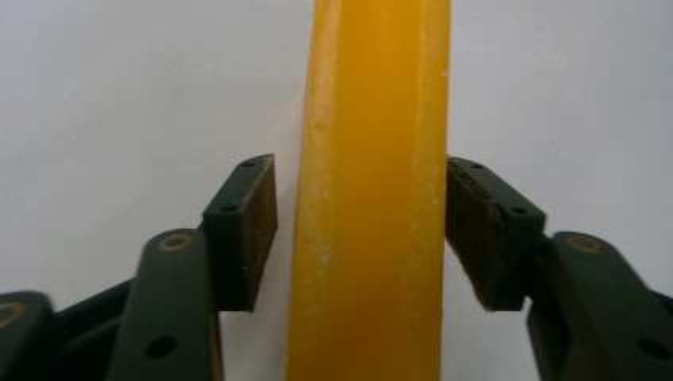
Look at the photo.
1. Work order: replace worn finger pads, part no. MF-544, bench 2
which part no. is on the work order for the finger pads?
The part number is MF-544.
2. In this picture, how far from the camera is the spot seen at [373, 191]?
6.9 cm
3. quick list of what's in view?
Gripper fingers, a long smooth bar, a plain surface
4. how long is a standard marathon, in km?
A standard marathon is about 42.2 km long.
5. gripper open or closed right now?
Open
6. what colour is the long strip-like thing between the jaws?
Yellow-orange
